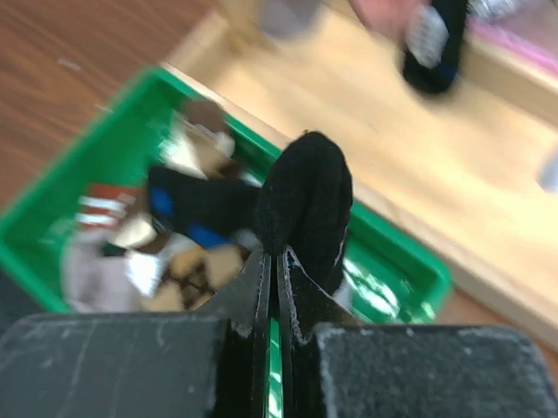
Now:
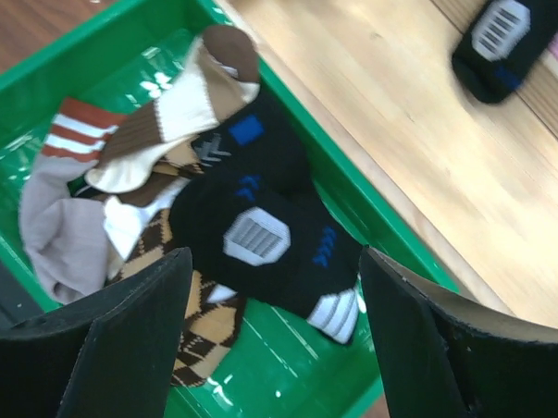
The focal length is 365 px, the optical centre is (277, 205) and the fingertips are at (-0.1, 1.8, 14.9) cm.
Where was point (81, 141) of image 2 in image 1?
[106, 214]
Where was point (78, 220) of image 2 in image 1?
[106, 274]
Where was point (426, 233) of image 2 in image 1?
[403, 220]
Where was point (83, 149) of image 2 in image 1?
[108, 220]
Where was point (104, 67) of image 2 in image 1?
[114, 152]
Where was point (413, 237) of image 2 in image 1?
[390, 226]
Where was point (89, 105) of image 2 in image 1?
[108, 185]
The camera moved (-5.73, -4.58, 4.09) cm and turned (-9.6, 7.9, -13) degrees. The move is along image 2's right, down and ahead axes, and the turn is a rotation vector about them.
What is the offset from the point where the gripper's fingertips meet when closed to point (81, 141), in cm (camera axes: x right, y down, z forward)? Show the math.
In image 1: (106, 214)
Lens distortion: small
With the camera's turn undone = (106, 214) rotated by (9.6, -7.9, 13) degrees = (46, 102)
Disparity in y = 102 - 141 = -39 px
Pixels from centre = 102 - 205 = -103 px
Depth = (focal length × move down - pixels from centre × move ahead) / disparity = (365 × (-4.58) - (-103) × 4.09) / (-39) = (-1671.7 - (-421.27)) / (-39) = -1250.43 / (-39) = 32.1 cm
Right of the camera ≈ -17.4 cm
Down from the camera ≈ -5.7 cm
From the fingertips = (right, down, depth) - fingertips = (-17.4, -5.7, 32.1) - (-0.1, 1.8, 14.9) = (-17.3, -7.5, 17.2) cm
Would closing now pinch that exact spot? no
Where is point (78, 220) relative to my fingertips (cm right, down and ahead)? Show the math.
In image 1: (106, 274)
Lens distortion: small
With the camera's turn undone = (106, 274) rotated by (9.6, -7.9, 13) degrees = (37, 167)
Disparity in y = 167 - 220 = -53 px
Pixels from centre = 167 - 205 = -38 px
Depth = (focal length × move down - pixels from centre × move ahead) / disparity = (365 × (-4.58) - (-38) × 4.09) / (-53) = (-1671.7 - (-155.42)) / (-53) = -1516.28 / (-53) = 28.6 cm
Right of the camera ≈ -15.7 cm
Down from the camera ≈ 1.2 cm
From the fingertips = (right, down, depth) - fingertips = (-15.7, 1.2, 28.6) - (-0.1, 1.8, 14.9) = (-15.6, -0.6, 13.7) cm
Would closing now pinch that exact spot? no
